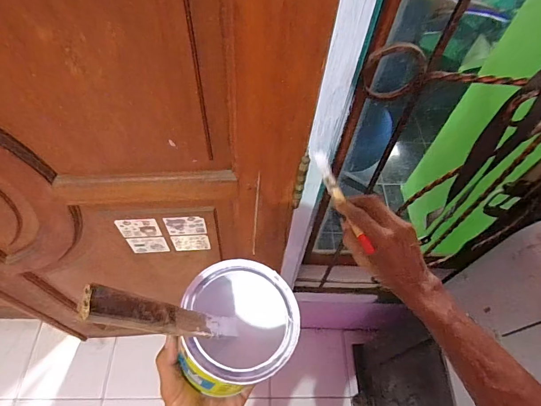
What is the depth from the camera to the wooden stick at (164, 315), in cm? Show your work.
Edge pixels: (81, 297), (235, 336)
True span across the line of sight ≈ 12.3 cm
Apparent span = √((235 − 81)² + (336 − 297)²) = 159 px
Focal length ≈ 360 px
Distance from the camera = focal length × true span / apparent span = 360 × 12.3 / 159 = 27.8 cm
